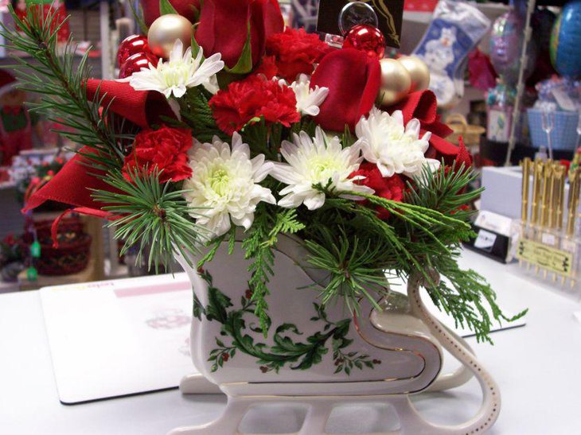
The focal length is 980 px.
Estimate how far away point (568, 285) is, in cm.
136.3
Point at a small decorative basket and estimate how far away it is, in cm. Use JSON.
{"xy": [65, 249], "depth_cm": 228.4}
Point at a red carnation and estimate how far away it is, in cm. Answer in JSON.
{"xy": [254, 103], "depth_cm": 81.6}
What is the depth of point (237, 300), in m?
0.882
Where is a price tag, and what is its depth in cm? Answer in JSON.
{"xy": [545, 257], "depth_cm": 138.5}
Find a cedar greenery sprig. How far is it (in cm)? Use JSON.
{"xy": [266, 252], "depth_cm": 81.0}
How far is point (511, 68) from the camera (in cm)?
195.2
